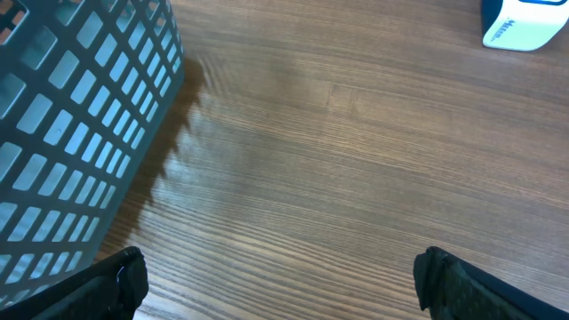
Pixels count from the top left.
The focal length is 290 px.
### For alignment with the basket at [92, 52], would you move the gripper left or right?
left

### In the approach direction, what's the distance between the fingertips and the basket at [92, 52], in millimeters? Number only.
162

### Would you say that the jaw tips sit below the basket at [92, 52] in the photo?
yes

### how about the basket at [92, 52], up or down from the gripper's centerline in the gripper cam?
up

